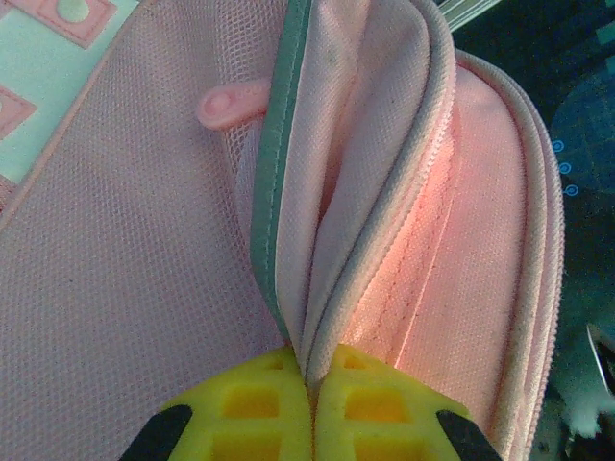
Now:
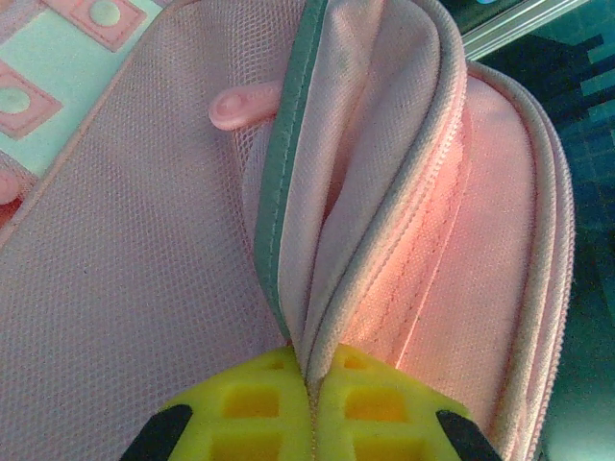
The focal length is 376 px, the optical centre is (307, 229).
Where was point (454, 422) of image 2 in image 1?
on the gripper
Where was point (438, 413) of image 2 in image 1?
on the gripper
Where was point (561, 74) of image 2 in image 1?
[574, 25]
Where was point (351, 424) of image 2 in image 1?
on the gripper
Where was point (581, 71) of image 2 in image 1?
[598, 19]
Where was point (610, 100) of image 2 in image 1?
out of view
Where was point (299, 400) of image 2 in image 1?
on the gripper
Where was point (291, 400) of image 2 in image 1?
on the gripper
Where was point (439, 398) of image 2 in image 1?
on the gripper
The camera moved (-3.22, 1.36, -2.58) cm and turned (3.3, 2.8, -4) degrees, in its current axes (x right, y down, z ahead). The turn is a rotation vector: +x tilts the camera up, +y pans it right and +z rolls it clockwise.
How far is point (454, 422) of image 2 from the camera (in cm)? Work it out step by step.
Same point in image 1: it moves with the camera, so can't triangulate
Depth ≈ 5.9 cm
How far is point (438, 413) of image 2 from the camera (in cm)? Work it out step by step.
Same point in image 1: it moves with the camera, so can't triangulate
Depth ≈ 6.1 cm
